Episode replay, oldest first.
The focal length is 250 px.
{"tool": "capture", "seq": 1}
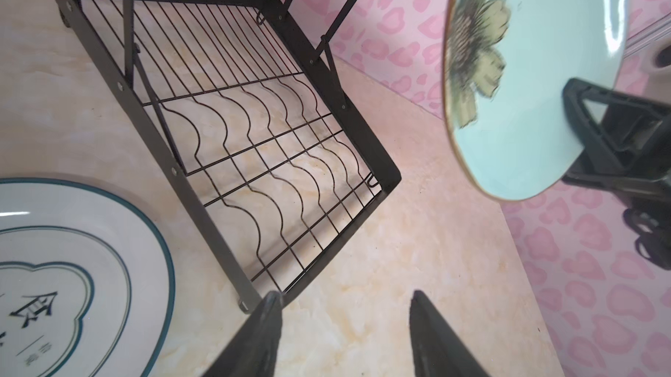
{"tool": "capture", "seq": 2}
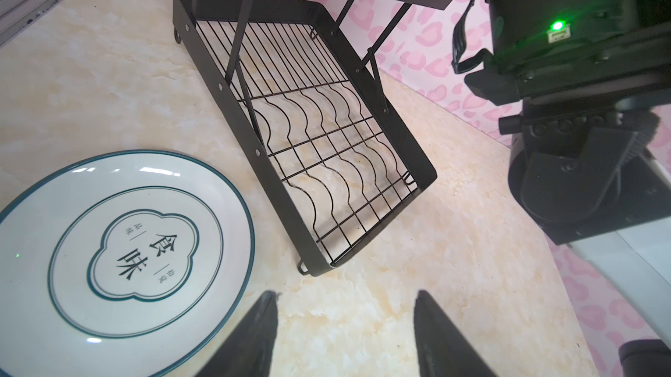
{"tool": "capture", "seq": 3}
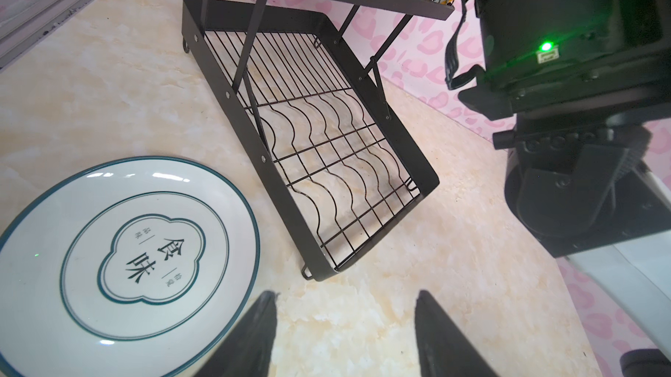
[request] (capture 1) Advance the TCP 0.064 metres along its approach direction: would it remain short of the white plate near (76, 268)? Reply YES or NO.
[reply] YES
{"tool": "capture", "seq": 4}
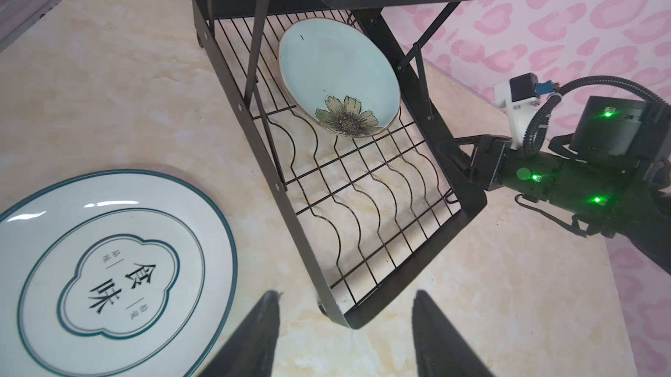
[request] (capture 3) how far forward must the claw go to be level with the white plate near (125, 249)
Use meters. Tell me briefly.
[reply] 0.121 metres.
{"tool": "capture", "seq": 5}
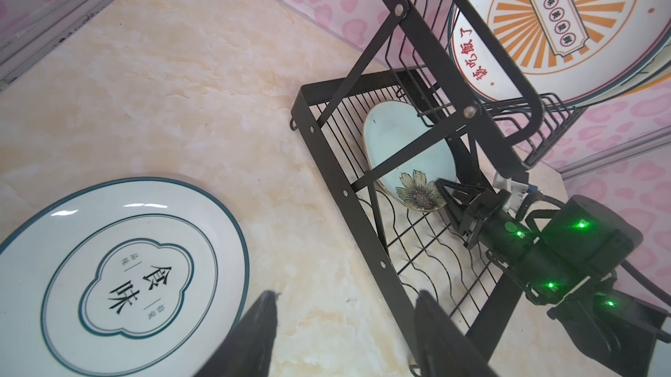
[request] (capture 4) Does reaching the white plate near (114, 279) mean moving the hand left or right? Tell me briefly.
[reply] Pretty sure it's left.
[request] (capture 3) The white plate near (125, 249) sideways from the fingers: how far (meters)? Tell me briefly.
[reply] 0.210 metres to the left to line up with the white plate near (125, 249).
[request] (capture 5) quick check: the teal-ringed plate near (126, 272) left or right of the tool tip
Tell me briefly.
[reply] Should be left.
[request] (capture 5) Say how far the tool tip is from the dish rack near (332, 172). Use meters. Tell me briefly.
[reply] 0.246 metres in a straight line.
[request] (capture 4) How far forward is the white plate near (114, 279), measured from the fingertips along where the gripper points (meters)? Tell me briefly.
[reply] Around 0.100 metres forward.
